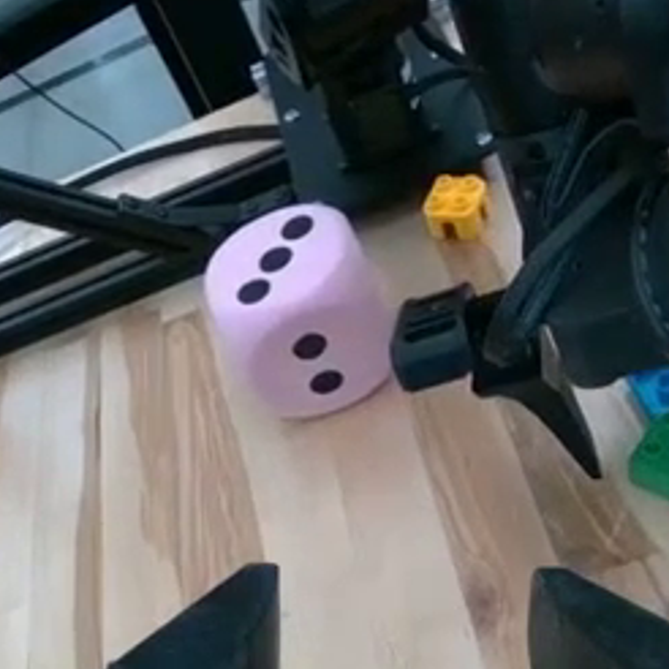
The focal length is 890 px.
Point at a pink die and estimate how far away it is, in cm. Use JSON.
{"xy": [303, 314], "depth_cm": 41.5}
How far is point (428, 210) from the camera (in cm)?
50.8
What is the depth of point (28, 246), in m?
0.652
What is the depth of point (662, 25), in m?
0.210
